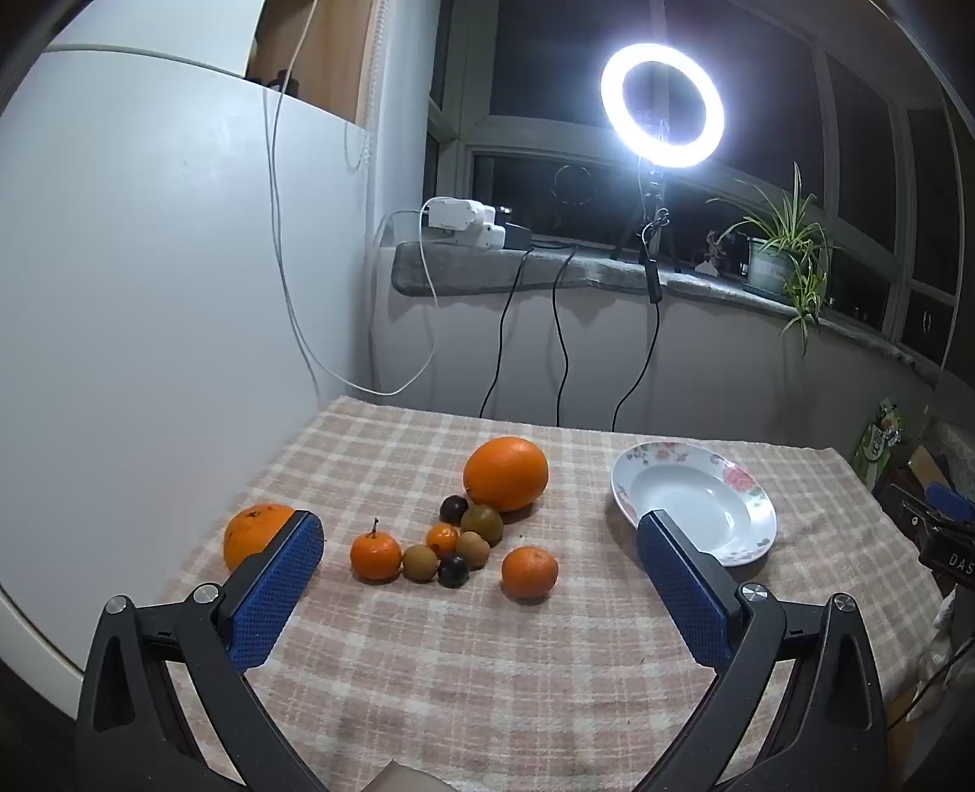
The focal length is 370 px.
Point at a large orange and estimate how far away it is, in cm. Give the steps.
Location: (506, 474)
Edges: (463, 474), (548, 474)
Size in the image = 548 - 463 = 85 px
Real size ≈ 7.3 cm
Depth = focal length × real size / size in the image = 370 × 7.3 / 85 = 31.8 cm
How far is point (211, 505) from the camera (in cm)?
26.5
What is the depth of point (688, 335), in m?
0.563
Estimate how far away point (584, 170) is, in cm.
111.7
